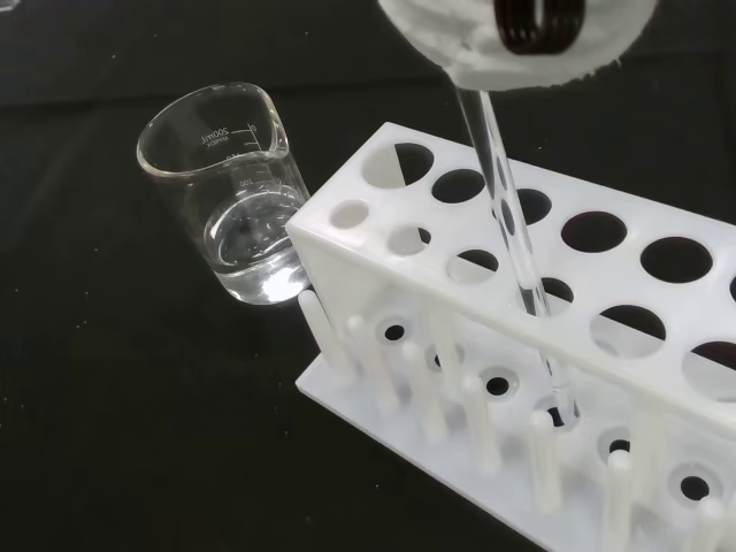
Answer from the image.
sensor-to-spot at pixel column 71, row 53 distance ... 25.0 inches
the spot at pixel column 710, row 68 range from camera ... 16.5 inches
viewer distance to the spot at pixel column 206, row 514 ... 12.3 inches
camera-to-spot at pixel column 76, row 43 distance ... 25.4 inches
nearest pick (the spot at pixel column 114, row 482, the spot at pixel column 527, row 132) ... the spot at pixel column 114, row 482
